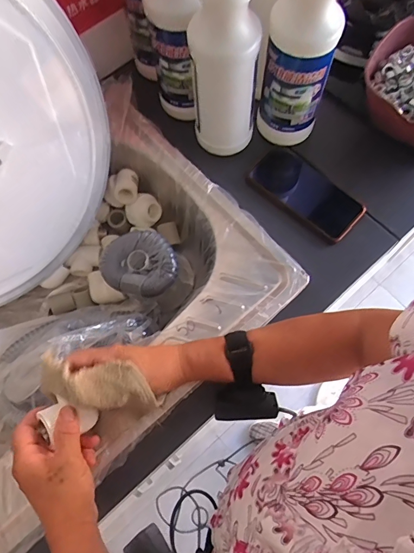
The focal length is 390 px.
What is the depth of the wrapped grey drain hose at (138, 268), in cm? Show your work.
Edges: (99, 264), (177, 264)
Physical span ≈ 11.2 cm
Span in pixels = 177 - 99 = 78 px
Distance = focal length × physical span / span in pixels = 390 × 11.2 / 78 = 56.0 cm
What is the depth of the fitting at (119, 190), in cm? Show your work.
Edges: (122, 168), (122, 207)
Physical span ≈ 6.1 cm
Span in pixels = 207 - 168 = 39 px
Distance = focal length × physical span / span in pixels = 390 × 6.1 / 39 = 61.0 cm
